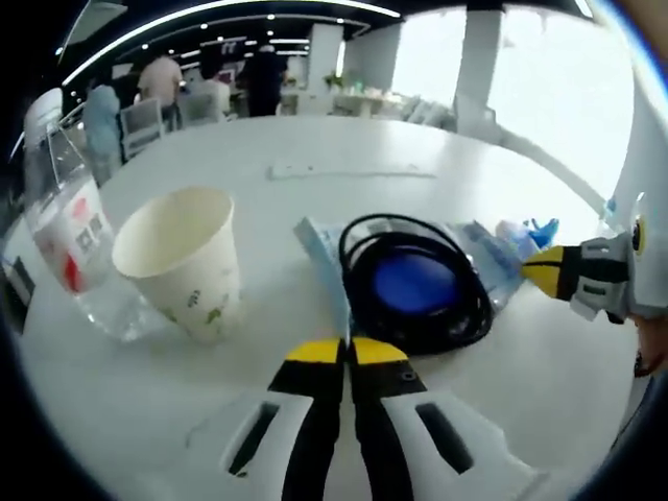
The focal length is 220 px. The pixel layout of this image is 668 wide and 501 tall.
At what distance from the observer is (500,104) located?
164.1cm

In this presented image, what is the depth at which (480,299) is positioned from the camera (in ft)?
0.438

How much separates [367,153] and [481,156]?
1.755ft

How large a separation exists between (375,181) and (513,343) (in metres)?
0.273

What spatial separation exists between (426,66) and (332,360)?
4.027 meters

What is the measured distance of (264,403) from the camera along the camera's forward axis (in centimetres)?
5.6

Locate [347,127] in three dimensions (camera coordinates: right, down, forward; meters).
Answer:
(0.012, -0.353, 0.605)

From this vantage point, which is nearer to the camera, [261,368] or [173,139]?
[261,368]

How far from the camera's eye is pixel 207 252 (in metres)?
0.077

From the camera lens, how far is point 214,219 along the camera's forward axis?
106 millimetres

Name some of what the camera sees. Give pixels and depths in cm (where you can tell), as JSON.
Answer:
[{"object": "white table", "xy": [344, 147], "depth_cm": 43.0}, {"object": "clear water bottle", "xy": [65, 235]}, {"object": "paper cup", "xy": [180, 259]}, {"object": "coiled black cable", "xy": [415, 284]}]

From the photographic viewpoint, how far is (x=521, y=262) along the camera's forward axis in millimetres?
175

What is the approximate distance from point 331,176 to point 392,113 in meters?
2.742

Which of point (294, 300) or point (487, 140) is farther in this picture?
point (487, 140)

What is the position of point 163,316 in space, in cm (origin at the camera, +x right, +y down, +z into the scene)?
(-13.4, 5.4, 11.8)

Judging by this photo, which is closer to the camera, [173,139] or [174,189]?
[174,189]

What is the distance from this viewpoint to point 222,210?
101 millimetres

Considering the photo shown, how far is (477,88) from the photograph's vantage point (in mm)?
1822
